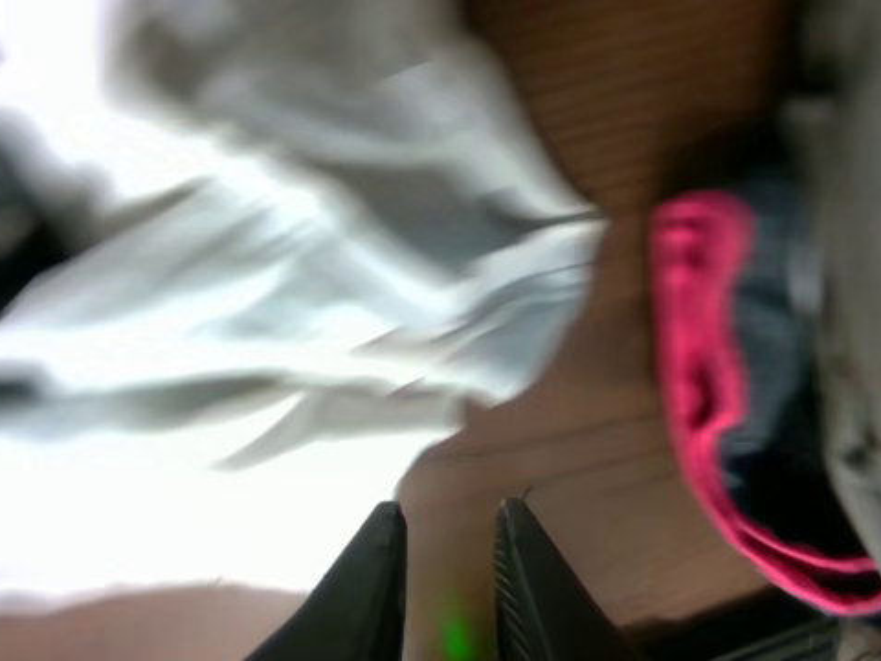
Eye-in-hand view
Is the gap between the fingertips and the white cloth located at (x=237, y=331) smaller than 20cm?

Yes

